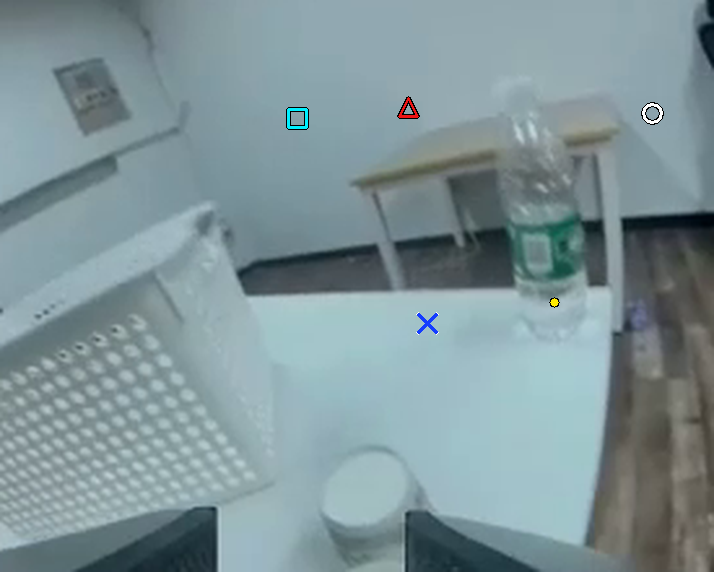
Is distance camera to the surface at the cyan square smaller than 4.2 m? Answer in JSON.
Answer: {"answer": true}
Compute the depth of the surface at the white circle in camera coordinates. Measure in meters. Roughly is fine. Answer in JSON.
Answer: {"answer_m": 1.7}
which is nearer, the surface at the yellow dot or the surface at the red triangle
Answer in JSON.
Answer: {"answer": "surface at the yellow dot"}
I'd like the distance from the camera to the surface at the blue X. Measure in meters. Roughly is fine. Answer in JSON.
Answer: {"answer_m": 0.5}
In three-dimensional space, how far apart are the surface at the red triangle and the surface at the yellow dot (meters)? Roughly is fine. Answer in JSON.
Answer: {"answer_m": 2.3}
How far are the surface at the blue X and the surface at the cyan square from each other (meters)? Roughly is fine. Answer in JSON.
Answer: {"answer_m": 2.6}
